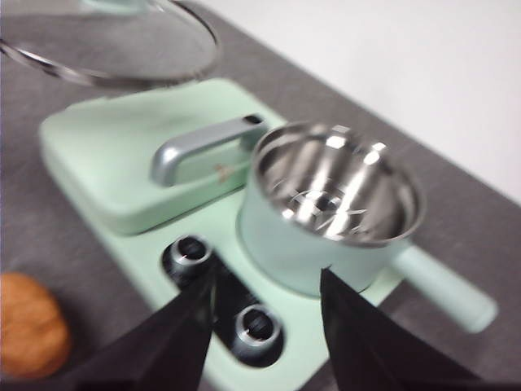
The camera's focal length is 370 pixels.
sideways offset the potato at (28, 336) vs gripper
(A) 17.6 cm to the right
(B) 17.6 cm to the left
Answer: (B)
What is the projected distance from the fingertips to the potato at (28, 336) along the approach direction?
(A) 11.0 cm
(B) 23.9 cm
(C) 16.2 cm
(D) 7.5 cm
Answer: (A)
